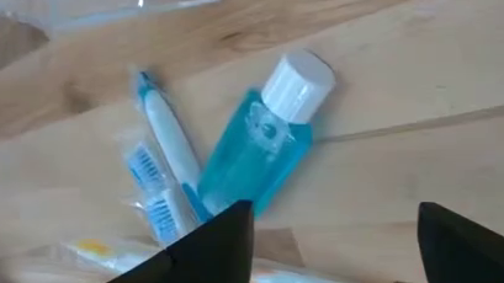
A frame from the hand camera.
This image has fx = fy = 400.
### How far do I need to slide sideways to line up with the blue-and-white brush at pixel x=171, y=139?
7.7 cm to the left

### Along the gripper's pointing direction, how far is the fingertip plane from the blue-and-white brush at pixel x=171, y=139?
10.1 cm

